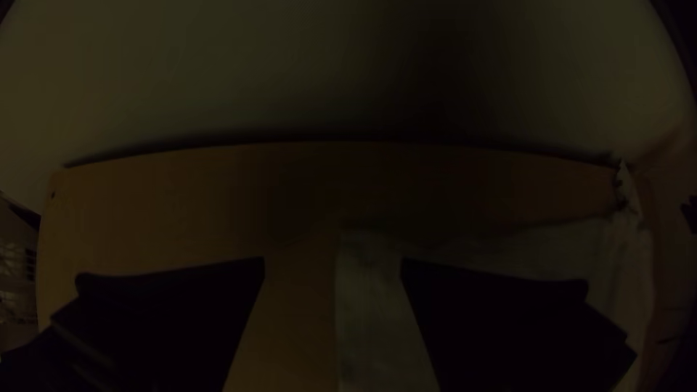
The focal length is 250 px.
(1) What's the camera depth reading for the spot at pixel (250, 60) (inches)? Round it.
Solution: It's roughly 5 inches from the lens.
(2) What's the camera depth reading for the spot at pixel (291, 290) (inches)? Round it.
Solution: It's roughly 5 inches from the lens.
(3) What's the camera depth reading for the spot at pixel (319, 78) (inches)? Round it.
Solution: It's roughly 5 inches from the lens.
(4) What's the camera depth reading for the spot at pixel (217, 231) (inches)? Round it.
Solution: It's roughly 5 inches from the lens.
